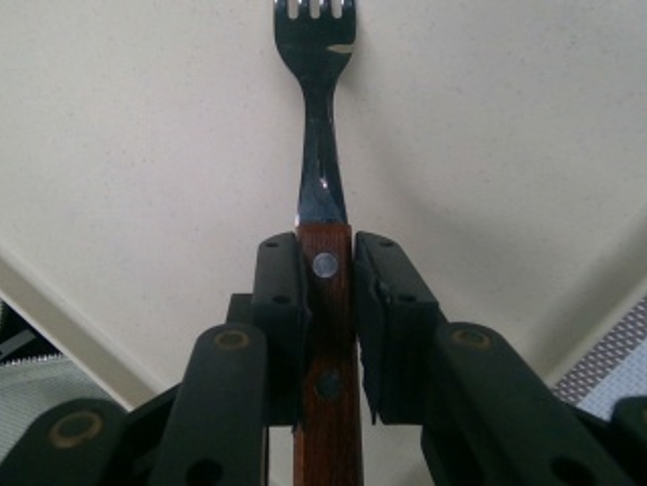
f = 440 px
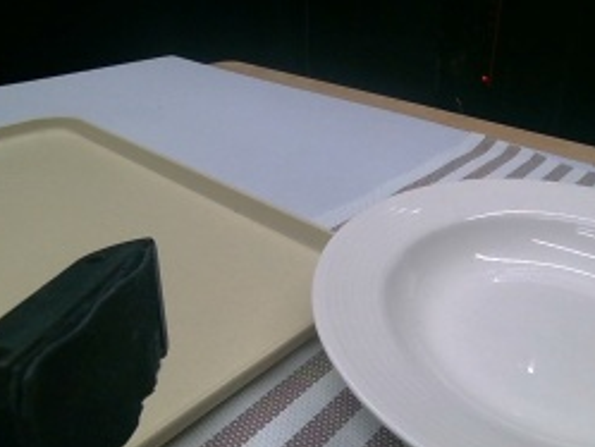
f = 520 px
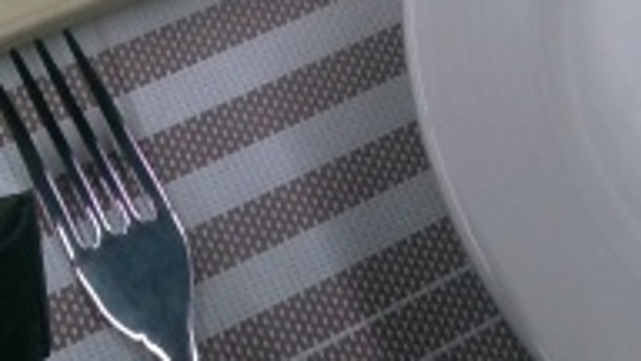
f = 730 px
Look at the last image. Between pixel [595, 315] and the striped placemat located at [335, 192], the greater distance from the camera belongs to the striped placemat located at [335, 192].
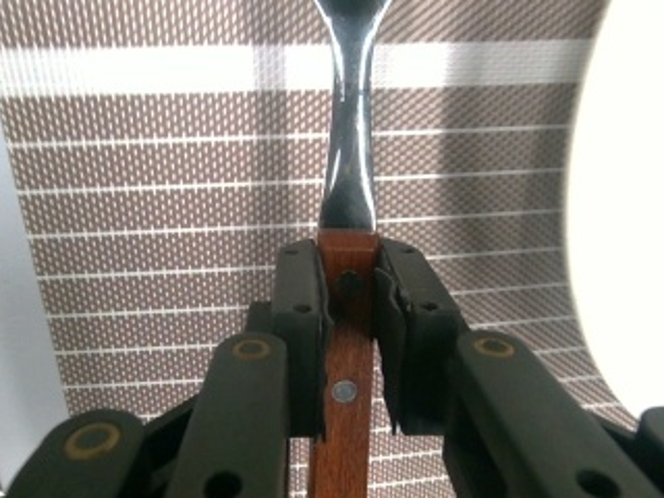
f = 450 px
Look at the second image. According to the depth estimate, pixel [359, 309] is 8 in from the camera.
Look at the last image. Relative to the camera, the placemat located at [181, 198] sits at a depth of 5 in.
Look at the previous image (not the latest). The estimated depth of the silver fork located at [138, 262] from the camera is 6 in.
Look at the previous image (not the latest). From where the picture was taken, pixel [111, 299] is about 6 in away.
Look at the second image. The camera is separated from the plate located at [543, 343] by 8 in.
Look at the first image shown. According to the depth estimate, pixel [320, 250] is 4 in from the camera.
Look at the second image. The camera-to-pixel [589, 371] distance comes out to 8 in.
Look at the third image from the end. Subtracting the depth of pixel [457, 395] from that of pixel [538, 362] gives 1 in.
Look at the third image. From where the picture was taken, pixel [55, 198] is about 6 in away.
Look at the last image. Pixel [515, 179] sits 6 in from the camera.
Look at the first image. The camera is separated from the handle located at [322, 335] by 4 in.
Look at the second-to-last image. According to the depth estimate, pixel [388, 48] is 7 in from the camera.
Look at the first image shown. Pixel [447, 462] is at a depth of 3 in.
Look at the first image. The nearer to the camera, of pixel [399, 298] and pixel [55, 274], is pixel [399, 298].
